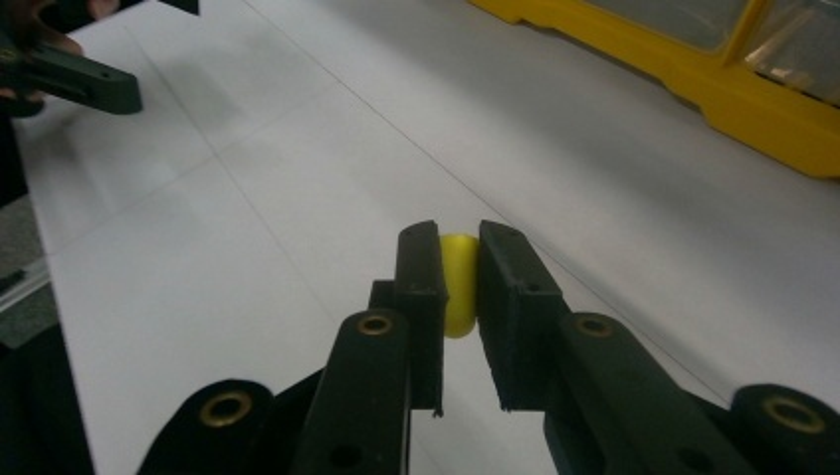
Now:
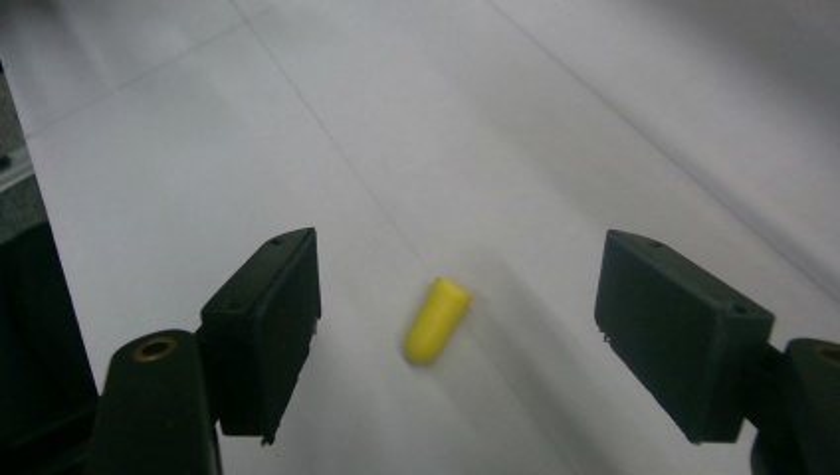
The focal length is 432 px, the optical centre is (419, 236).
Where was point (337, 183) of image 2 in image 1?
[278, 270]
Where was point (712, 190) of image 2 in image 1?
[550, 252]
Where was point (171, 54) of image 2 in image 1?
[159, 183]
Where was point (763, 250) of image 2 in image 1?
[585, 292]
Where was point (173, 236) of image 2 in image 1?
[154, 321]
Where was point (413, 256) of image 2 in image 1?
[332, 320]
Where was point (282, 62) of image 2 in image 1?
[241, 183]
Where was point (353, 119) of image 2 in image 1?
[292, 222]
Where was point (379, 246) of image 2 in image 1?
[307, 315]
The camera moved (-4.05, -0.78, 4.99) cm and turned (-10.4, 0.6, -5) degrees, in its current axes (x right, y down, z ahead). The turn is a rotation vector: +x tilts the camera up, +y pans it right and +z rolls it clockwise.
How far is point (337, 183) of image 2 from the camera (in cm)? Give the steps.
Match in image 1: (278, 270)
Lens distortion: small
With the camera's turn undone = (278, 270) rotated by (10.4, -0.6, 5) degrees = (273, 179)
Disparity in x = 273 - 337 = -64 px
Pixels from centre = 273 - 419 = -146 px
Depth = (focal length * move right - pixels from centre * move ahead) / disparity = (432 * (-4.05) - (-146) * 4.99) / (-64) = (-1749.6 - (-728.54)) / (-64) = -1021.06 / (-64) = 16.0 cm
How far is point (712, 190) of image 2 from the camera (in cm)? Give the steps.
Match in image 1: (550, 252)
Lens distortion: small
With the camera's turn undone = (550, 252) rotated by (10.4, -0.6, 5) degrees = (548, 185)
Disparity in x = 548 - 712 = -164 px
Pixels from centre = 548 - 419 = 129 px
Depth = (focal length * move right - pixels from centre * move ahead) / disparity = (432 * (-4.05) - 129 * 4.99) / (-164) = (-1749.6 - 643.71) / (-164) = -2393.31 / (-164) = 14.6 cm
